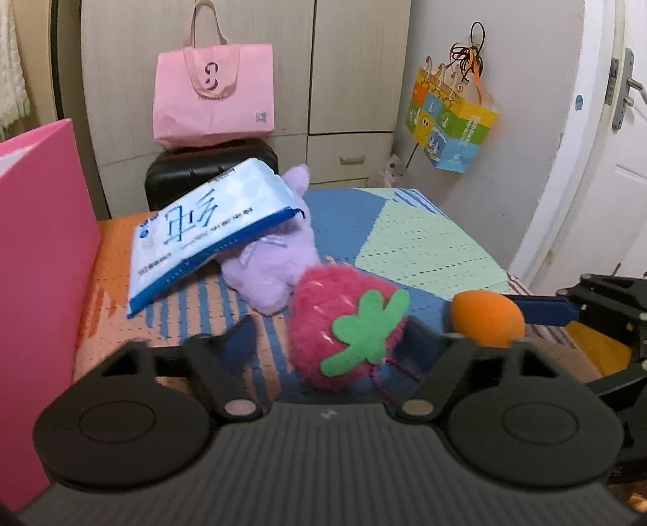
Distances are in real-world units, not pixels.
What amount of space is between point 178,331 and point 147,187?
0.634m

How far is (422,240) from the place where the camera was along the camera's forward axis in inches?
9.89

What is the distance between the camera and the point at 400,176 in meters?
1.071

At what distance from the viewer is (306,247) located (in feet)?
0.589

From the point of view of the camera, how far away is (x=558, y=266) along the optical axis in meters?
0.667

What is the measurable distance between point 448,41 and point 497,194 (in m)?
0.494

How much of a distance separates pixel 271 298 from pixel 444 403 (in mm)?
121

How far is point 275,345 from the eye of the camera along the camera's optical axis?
157mm

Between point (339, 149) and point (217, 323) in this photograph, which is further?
point (339, 149)

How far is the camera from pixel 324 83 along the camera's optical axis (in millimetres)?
856

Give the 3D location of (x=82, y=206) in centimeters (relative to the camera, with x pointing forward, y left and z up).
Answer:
(17.3, 18.7, 3.3)

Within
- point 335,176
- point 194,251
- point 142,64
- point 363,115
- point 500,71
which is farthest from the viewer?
point 335,176

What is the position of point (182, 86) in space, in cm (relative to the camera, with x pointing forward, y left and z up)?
(61.9, 36.4, 41.0)

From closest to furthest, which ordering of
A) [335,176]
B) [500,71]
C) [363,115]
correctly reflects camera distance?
[500,71], [363,115], [335,176]

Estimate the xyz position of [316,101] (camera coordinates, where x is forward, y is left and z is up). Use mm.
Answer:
(887, 32, 473)

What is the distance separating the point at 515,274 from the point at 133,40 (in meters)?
1.217

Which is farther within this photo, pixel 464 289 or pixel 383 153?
pixel 383 153

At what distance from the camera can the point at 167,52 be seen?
58.6 cm

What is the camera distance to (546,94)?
17.82 inches

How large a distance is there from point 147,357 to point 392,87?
3.595 feet

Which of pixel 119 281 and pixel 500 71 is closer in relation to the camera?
pixel 119 281

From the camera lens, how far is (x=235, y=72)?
25.69 inches

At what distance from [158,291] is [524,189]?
71.6 centimetres
